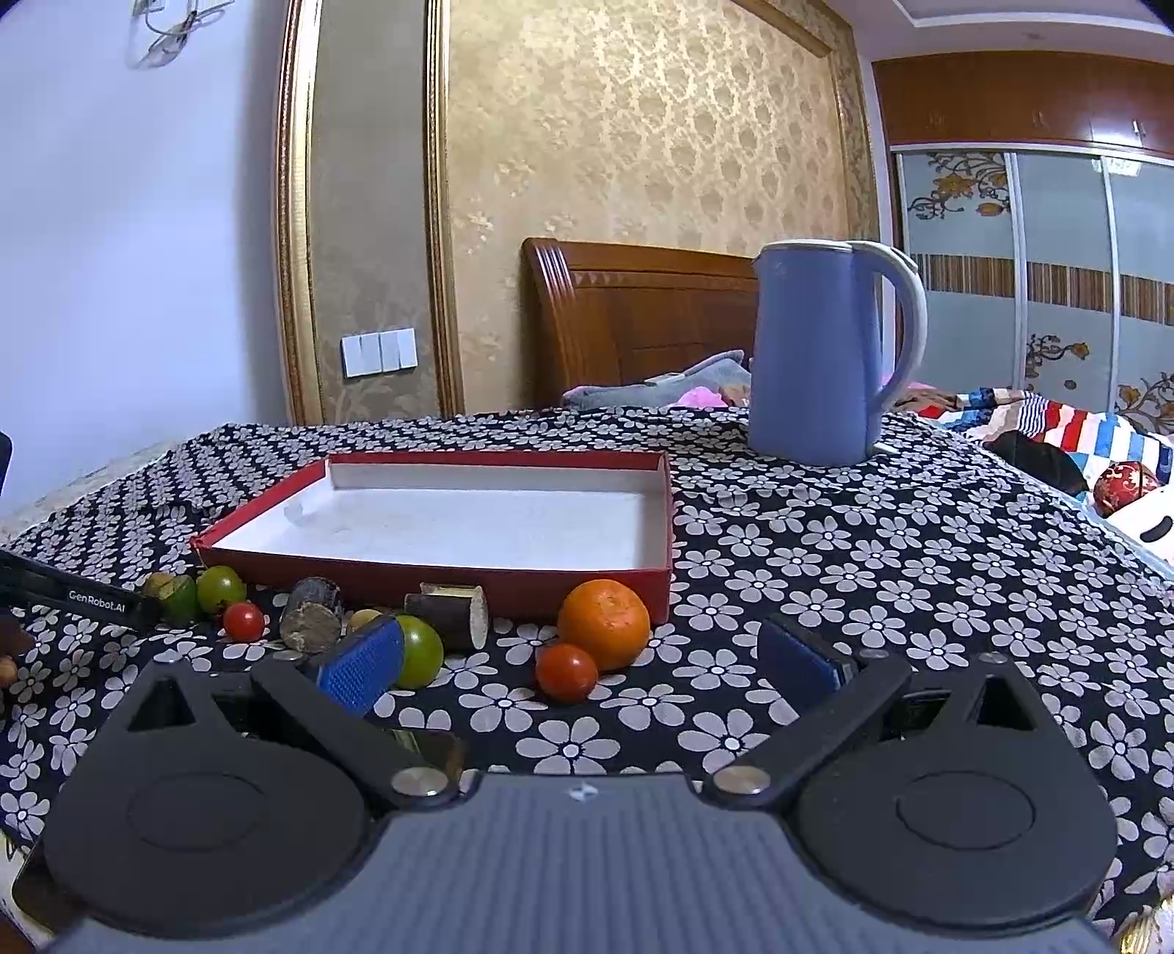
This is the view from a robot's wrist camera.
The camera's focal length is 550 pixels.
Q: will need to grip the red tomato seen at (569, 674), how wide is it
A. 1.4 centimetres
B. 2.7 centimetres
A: B.
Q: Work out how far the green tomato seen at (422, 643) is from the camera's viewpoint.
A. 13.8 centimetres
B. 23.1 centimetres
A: B.
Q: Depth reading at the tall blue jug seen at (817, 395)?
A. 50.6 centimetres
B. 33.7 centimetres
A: A.
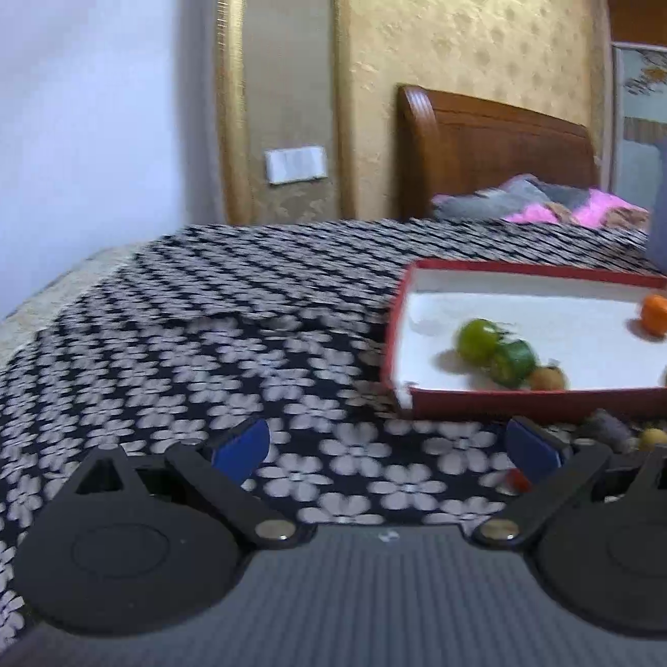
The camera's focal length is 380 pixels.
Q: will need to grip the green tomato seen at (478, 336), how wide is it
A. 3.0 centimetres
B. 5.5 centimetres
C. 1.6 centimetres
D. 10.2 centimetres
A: A.
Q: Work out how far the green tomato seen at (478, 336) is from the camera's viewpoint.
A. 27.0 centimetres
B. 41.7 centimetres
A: A.
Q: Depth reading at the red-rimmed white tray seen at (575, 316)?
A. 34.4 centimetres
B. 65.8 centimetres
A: A.
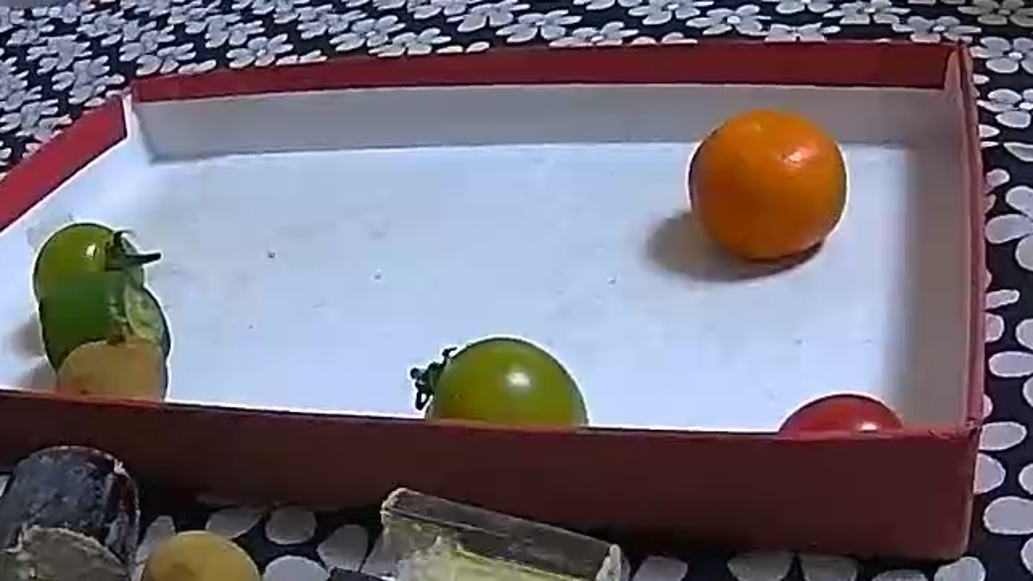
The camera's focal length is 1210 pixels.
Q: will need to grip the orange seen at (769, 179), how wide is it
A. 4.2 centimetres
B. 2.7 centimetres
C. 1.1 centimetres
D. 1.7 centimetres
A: A.
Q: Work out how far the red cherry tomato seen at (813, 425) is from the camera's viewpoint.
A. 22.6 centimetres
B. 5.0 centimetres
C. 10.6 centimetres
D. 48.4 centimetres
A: A.
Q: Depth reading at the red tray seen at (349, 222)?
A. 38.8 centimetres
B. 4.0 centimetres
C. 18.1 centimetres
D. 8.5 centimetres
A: A.
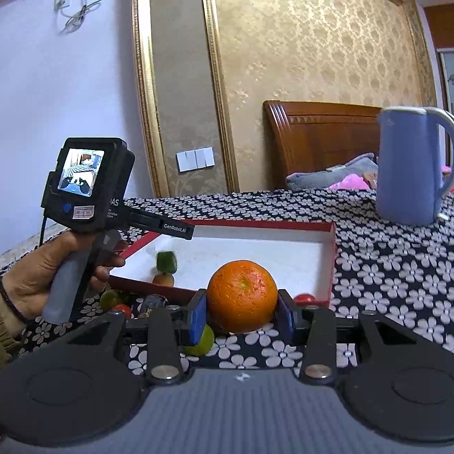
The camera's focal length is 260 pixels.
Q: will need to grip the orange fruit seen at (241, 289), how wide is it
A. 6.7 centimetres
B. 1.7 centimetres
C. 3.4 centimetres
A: C.
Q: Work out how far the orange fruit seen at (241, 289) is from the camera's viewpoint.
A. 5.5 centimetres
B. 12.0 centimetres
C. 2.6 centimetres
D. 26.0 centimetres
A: B.
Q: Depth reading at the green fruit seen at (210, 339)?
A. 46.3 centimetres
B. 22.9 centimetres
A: B.
